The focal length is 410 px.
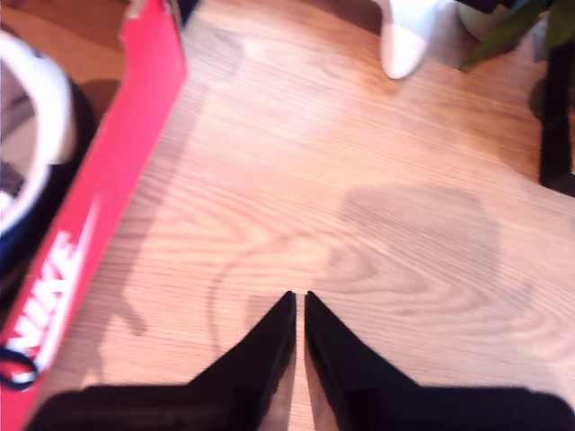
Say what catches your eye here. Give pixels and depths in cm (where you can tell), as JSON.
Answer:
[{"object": "shoe", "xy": [27, 171]}, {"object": "box wall", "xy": [99, 197], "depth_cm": 22.8}]

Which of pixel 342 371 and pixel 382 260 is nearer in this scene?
pixel 342 371

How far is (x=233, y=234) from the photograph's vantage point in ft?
0.950

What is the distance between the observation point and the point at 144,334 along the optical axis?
268mm

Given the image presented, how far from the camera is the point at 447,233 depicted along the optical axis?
312 mm

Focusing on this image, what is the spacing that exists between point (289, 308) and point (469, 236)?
0.241m

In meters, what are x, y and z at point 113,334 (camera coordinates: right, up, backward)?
(-0.116, -0.077, -0.265)

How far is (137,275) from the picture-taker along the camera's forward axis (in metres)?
0.275

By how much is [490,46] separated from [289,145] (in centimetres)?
17.9

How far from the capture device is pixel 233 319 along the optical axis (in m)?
0.277

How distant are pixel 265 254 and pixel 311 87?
0.452 ft

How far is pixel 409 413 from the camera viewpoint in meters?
0.053

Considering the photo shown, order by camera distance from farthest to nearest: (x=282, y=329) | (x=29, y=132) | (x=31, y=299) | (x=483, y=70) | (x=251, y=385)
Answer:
(x=483, y=70) > (x=29, y=132) > (x=31, y=299) > (x=282, y=329) > (x=251, y=385)

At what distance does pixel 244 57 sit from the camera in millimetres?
321

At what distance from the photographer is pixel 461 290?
0.996 feet

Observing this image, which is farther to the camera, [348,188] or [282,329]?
[348,188]

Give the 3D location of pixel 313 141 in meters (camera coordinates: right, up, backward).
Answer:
(0.016, 0.057, -0.313)

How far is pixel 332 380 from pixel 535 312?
28.7 cm
